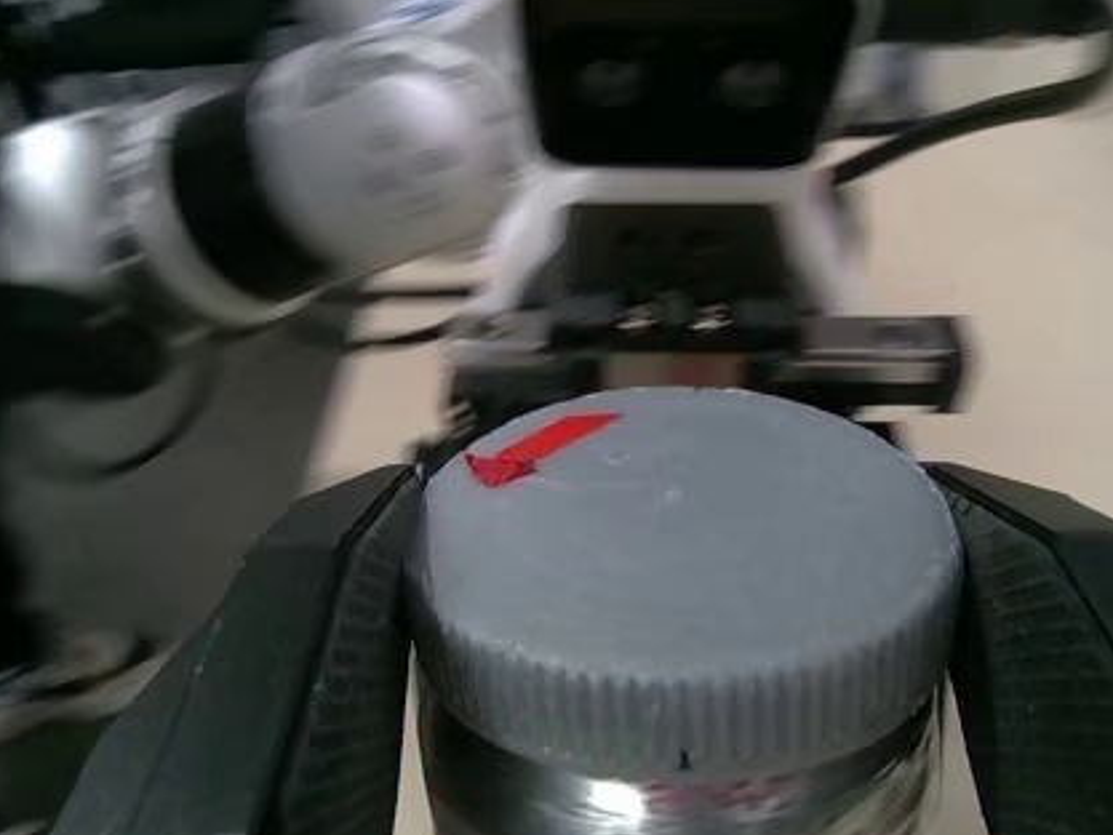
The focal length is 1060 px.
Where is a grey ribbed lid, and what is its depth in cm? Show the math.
Location: (711, 593)
Opposite edges: (415, 584), (956, 584)
Size in the image = 956 - 415 = 541 px
Actual size ≈ 4.3 cm
Depth = focal length · actual size / size in the image = 1060 · 4.3 / 541 = 8.4 cm
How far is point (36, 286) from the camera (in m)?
0.279
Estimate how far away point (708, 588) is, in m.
0.081
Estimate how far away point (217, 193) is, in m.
0.267
